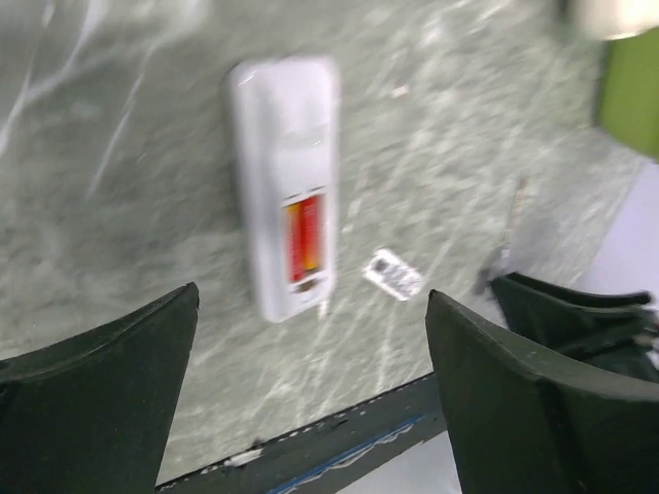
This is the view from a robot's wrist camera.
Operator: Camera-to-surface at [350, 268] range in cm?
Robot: That's 26.8 centimetres.
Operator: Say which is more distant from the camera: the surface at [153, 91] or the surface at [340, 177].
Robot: I'd go with the surface at [340, 177].
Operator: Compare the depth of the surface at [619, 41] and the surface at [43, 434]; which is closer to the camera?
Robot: Pretty sure it's the surface at [43, 434].
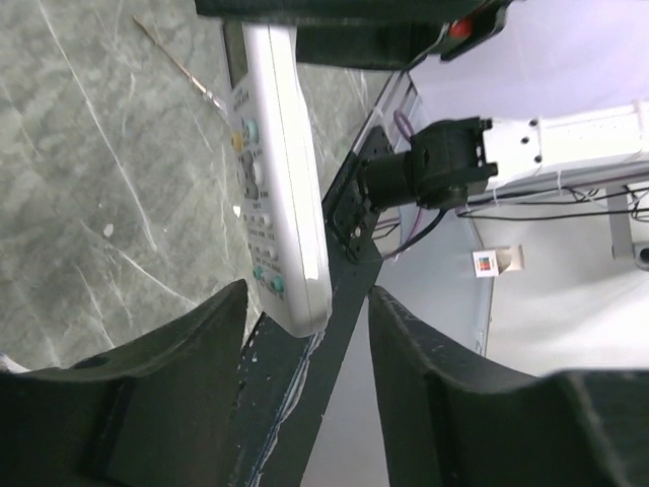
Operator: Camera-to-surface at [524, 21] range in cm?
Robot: That's 56.2 centimetres.
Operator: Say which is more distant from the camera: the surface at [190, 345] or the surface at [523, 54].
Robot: I'd go with the surface at [523, 54].
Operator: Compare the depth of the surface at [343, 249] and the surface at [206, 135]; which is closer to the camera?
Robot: Pretty sure it's the surface at [206, 135].
